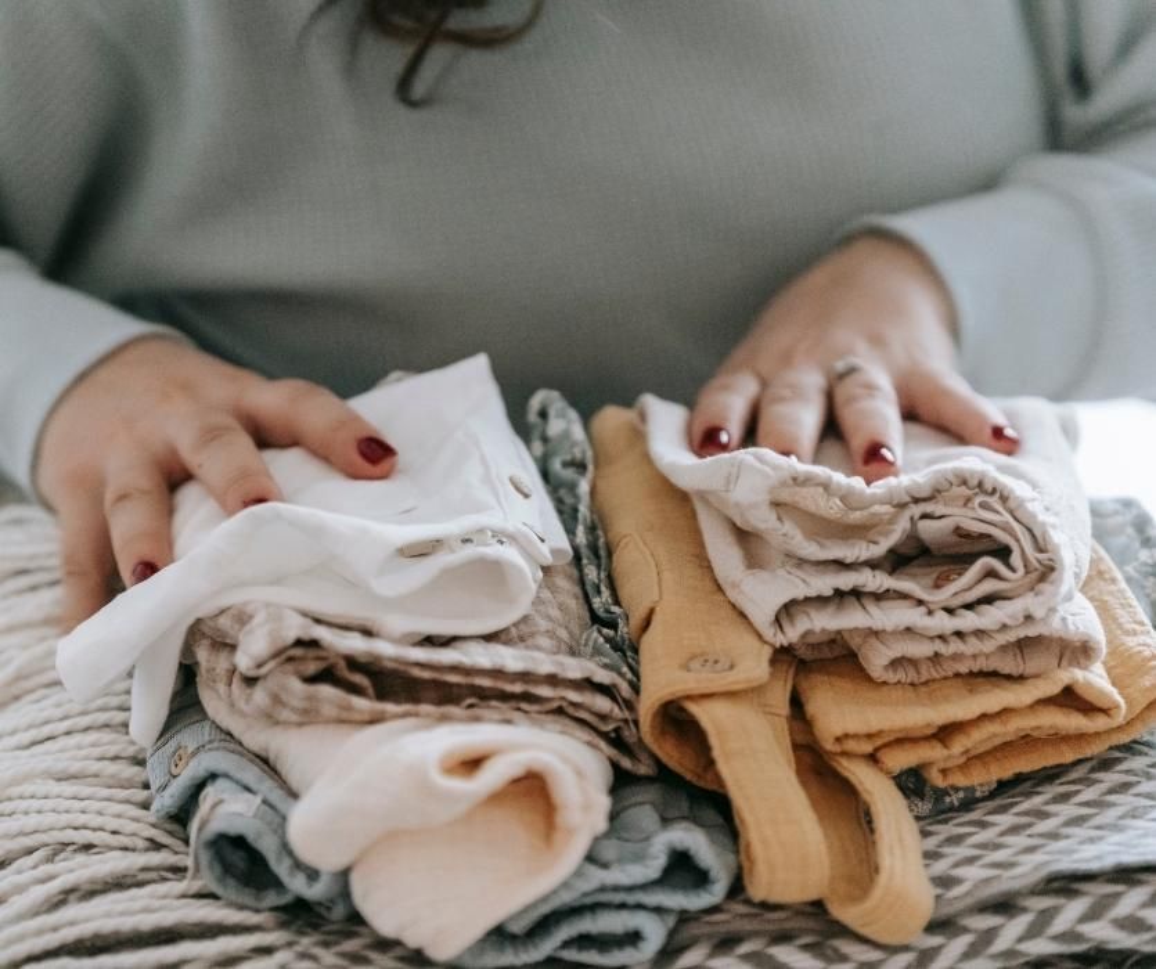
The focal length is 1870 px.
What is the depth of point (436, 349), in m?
0.84
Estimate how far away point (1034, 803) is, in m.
0.62
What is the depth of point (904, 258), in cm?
80.3
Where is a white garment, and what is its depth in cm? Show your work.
Position in the image: (348, 541)
Edge pixels: (57, 662), (535, 467)
Span in the image = √((535 - 57)² + (662 - 467)²) = 516 px
Actual span ≈ 17.0 cm
Distance from the camera = focal length · actual span / span in the image = 1870 · 17.0 / 516 = 61.6 cm
